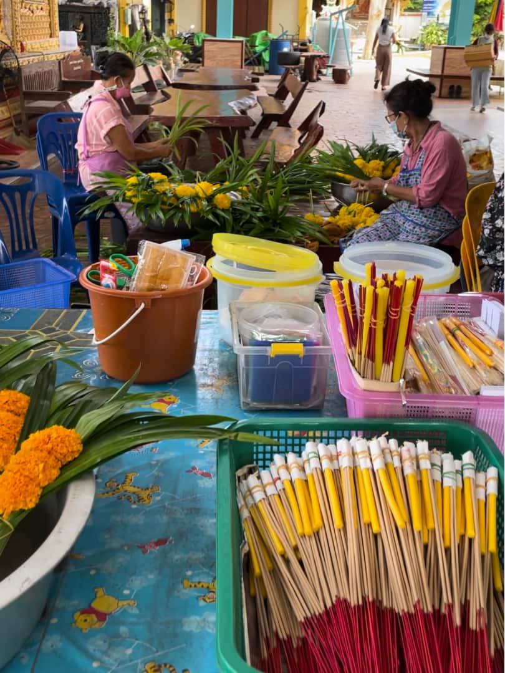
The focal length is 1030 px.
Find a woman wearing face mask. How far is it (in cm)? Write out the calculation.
Location: (111, 129)
Edge pixels: (109, 55), (129, 229)
Size in pixels = sqrt((129 - 109)^2 + (229 - 55)^2) = 175 px
Real size: about 84.6 cm
Depth = focal length * real size / size in pixels = 1030 * 84.6 / 175 = 497.9 cm
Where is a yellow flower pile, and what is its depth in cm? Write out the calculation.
Location: (179, 193)
Edge pixels: (126, 189), (245, 197)
Size in pixels = sqrt((245 - 126)^2 + (197 - 189)^2) = 119 px
Real size: about 44.4 cm
Depth = focal length * real size / size in pixels = 1030 * 44.4 / 119 = 384.3 cm
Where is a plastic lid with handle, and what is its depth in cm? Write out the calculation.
Location: (263, 252)
Edge pixels: (212, 243), (317, 263)
Size in pixels = sqrt((317 - 212)^2 + (263 - 243)^2) = 107 px
Real size: about 26.9 cm
Depth = focal length * real size / size in pixels = 1030 * 26.9 / 107 = 258.9 cm
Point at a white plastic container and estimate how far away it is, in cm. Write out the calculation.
Location: (400, 260)
Edge pixels: (341, 255), (457, 270)
Size in pixels = sqrt((457 - 341)^2 + (270 - 255)^2) = 117 px
Real size: about 32.8 cm
Depth = focal length * real size / size in pixels = 1030 * 32.8 / 117 = 288.8 cm
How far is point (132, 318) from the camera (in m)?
2.305
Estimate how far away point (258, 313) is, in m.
2.443
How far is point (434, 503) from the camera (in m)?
1.885
